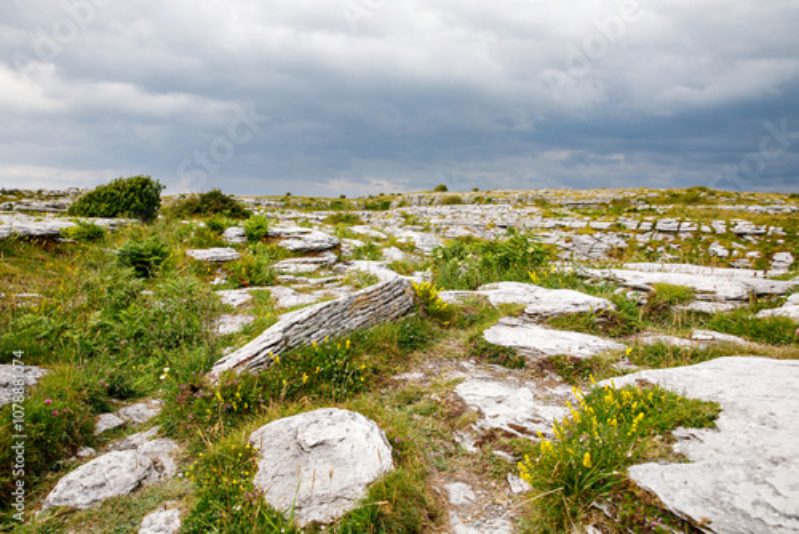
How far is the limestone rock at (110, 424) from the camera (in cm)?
417.2
